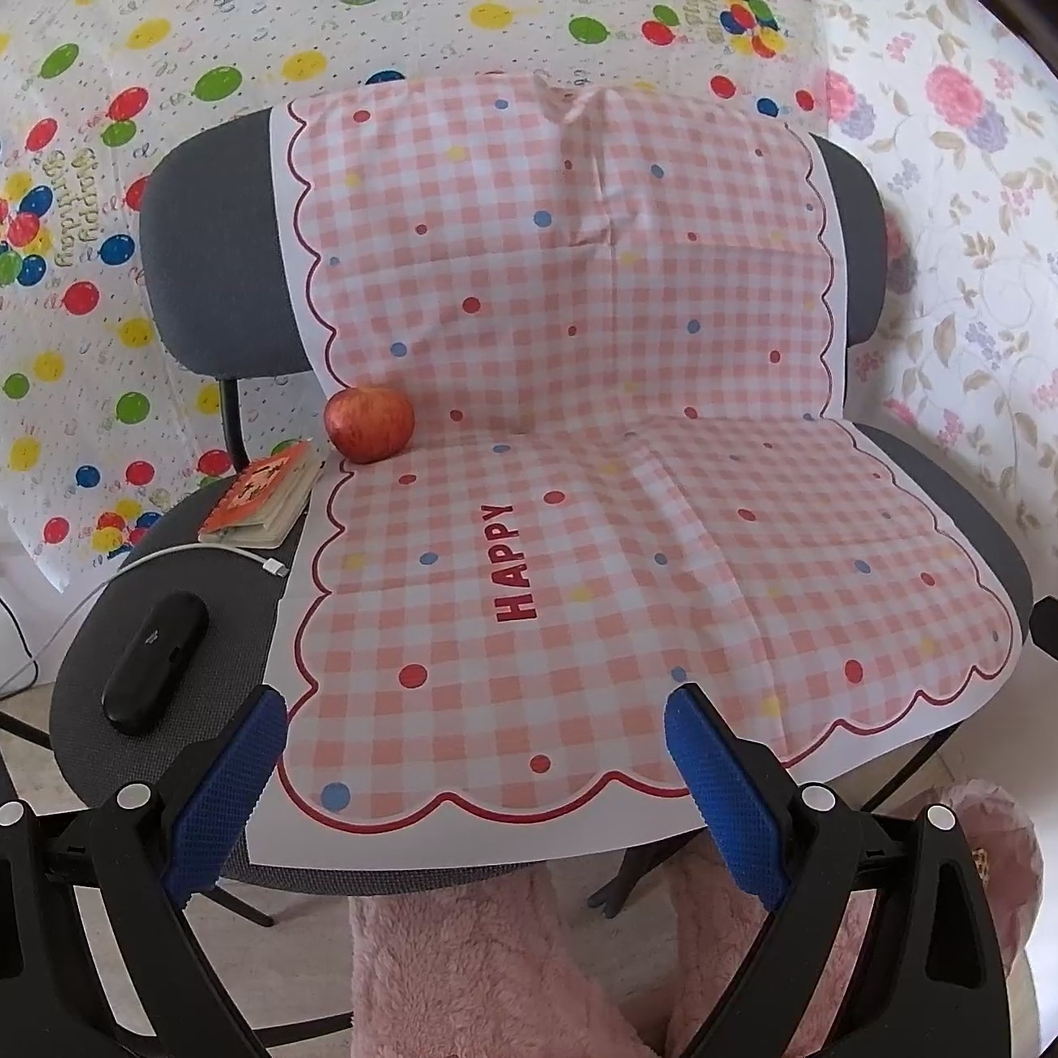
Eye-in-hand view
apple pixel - (x=369, y=424)
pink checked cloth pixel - (x=591, y=489)
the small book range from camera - 36 centimetres
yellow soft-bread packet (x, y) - Yellow soft-bread packet not found
